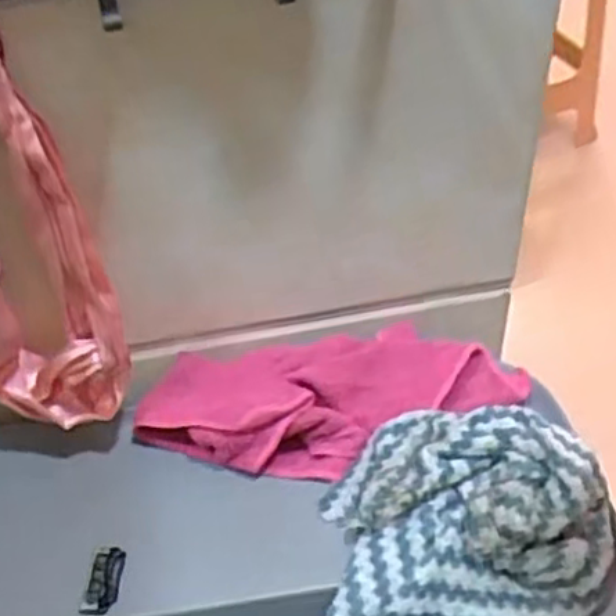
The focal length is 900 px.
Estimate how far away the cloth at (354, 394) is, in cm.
54.7
